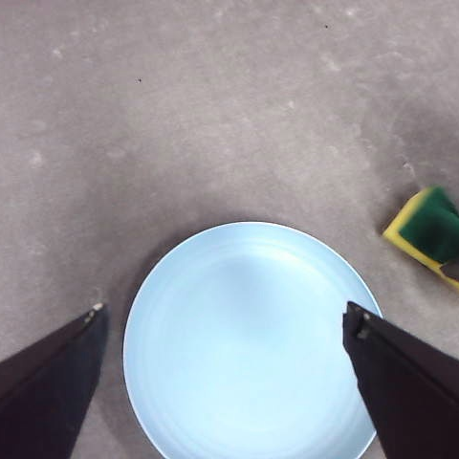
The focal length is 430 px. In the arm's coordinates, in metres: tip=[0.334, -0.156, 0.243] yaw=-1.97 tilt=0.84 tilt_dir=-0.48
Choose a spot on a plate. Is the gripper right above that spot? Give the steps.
Plate: at (239, 370)
Where the gripper would land: (203, 409)
Offset right in the image ~ 0.027 m
Offset up in the image ~ 0.028 m
Image right, in the arm's axes = (cos(yaw), sin(yaw)) = (cos(-1.97), sin(-1.97)) = (-0.389, -0.921)
Image up, in the arm's axes = (-sin(yaw), cos(yaw)) = (0.921, -0.389)
Move = offset right * image right + offset up * image up = 0.027 * (-0.389, -0.921) + 0.028 * (0.921, -0.389) = (0.015, -0.036) m
Goal = tip + move = (0.334, -0.156) + (0.015, -0.036) = (0.349, -0.192) m
Length of the move = sqrt(0.015**2 + (-0.036)**2) = 0.039 m
Lined up (within 0.02 m)? 0.039 >= 0.02, so no
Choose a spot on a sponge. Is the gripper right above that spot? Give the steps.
Sponge: at (427, 229)
Where the gripper would land: (203, 409)
Offset right in the image ~ 0.194 m
Offset up in the image ~ 0.146 m
Image right, in the arm's axes = (cos(yaw), sin(yaw)) = (cos(-1.97), sin(-1.97)) = (-0.389, -0.921)
Image up, in the arm's axes = (-sin(yaw), cos(yaw)) = (0.921, -0.389)
Move = offset right * image right + offset up * image up = 0.194 * (-0.389, -0.921) + 0.146 * (0.921, -0.389) = (0.059, -0.235) m
Goal = tip + move = (0.334, -0.156) + (0.059, -0.235) = (0.393, -0.391) m
Length of the move = sqrt(0.059**2 + (-0.235)**2) = 0.242 m
Lined up (within 0.02 m)? 0.242 >= 0.02, so no
